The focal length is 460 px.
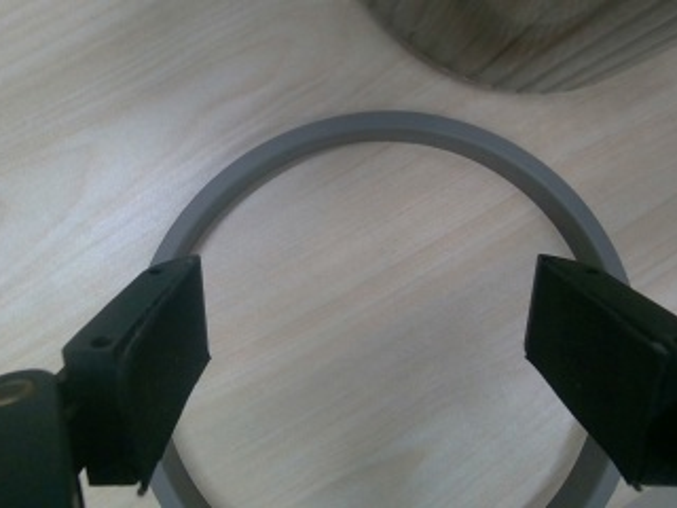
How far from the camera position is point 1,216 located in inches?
7.19

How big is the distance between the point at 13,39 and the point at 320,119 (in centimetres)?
13.2

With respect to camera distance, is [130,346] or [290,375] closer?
[130,346]

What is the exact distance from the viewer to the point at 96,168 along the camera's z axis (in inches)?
7.36

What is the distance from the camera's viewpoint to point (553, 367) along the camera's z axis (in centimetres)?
9.3

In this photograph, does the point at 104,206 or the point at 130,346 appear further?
the point at 104,206

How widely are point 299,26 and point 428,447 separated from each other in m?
0.191

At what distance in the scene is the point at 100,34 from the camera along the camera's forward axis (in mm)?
187

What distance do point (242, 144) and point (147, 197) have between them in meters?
0.046

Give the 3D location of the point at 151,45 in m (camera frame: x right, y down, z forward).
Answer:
(-0.079, -0.088, 0.189)

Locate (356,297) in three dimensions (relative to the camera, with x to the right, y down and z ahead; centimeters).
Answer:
(0.8, 1.9, 19.8)

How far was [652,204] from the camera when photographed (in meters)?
0.212

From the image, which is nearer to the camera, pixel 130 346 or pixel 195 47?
pixel 130 346

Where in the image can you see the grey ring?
[381, 128]

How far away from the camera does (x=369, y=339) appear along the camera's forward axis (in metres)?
0.199

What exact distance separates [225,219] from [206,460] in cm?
10.3

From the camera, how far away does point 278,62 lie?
7.68 inches

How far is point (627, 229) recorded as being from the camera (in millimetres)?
211
